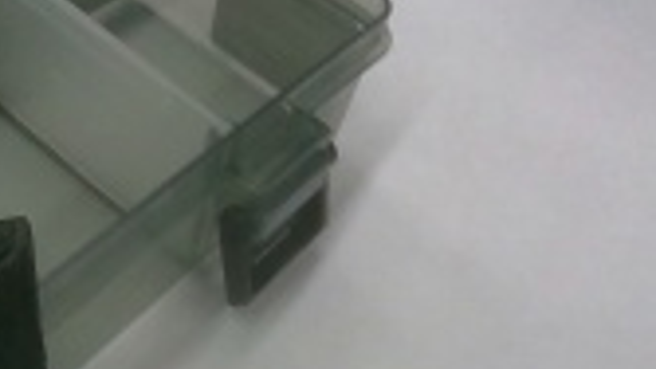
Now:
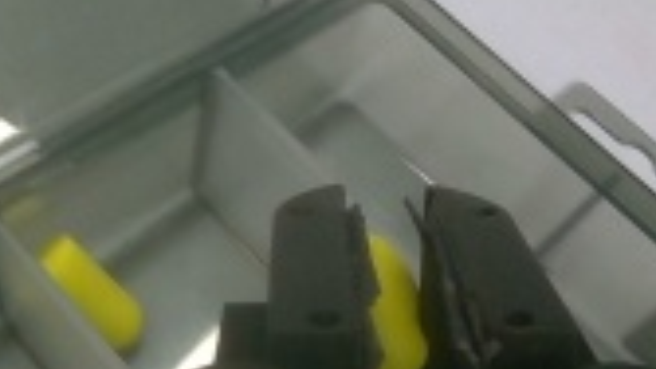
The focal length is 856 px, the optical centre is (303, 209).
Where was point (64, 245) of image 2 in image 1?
out of view
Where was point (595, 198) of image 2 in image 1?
out of view
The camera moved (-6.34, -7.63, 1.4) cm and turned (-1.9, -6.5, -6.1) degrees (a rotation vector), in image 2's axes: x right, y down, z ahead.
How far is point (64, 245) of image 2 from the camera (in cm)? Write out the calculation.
In image 1: out of view, so can't triangulate
Depth by eye ≈ 15.2 cm
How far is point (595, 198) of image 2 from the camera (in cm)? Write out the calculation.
In image 1: out of view, so can't triangulate
Depth by eye ≈ 16.6 cm
